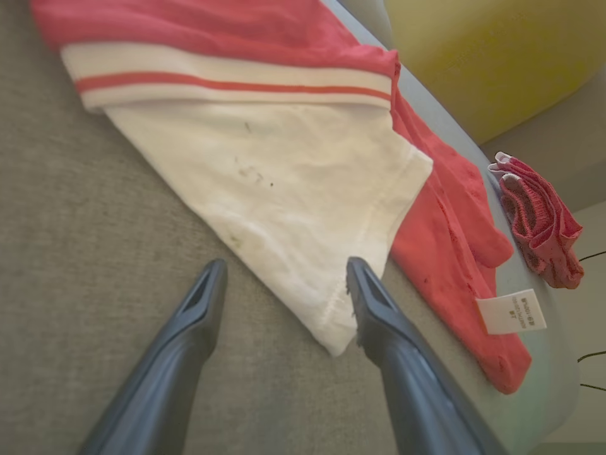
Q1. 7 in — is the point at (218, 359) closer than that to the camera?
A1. Yes.

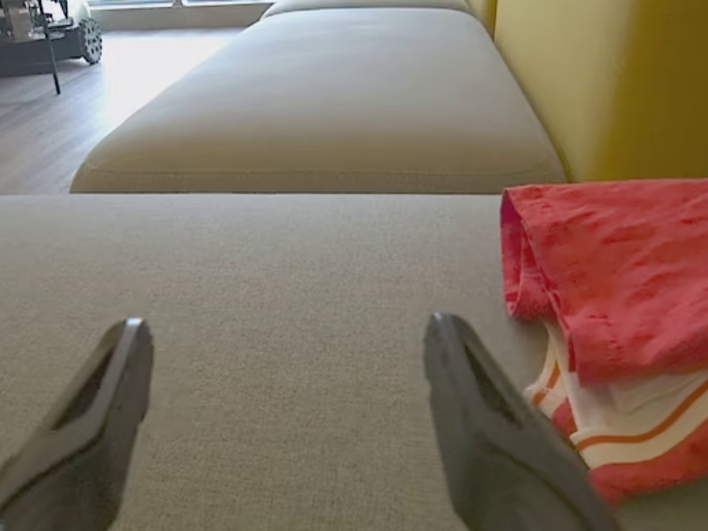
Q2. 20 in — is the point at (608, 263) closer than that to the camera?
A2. Yes.

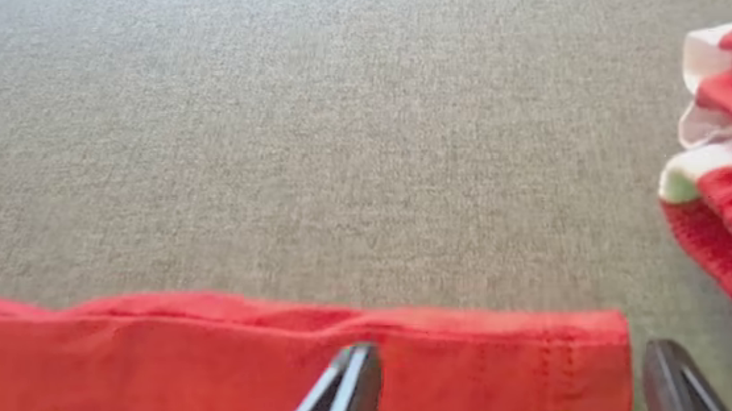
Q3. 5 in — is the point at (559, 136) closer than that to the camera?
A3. No.

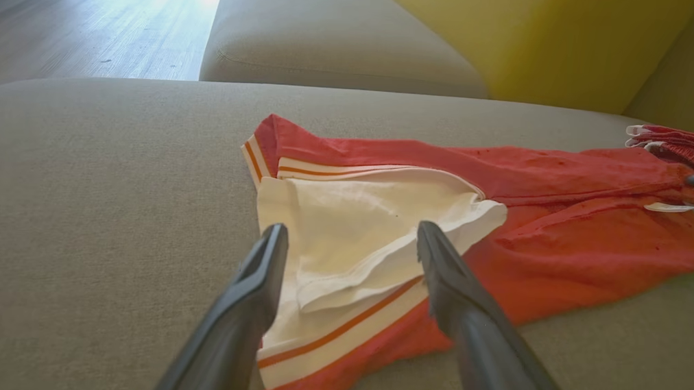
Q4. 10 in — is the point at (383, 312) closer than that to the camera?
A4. Yes.

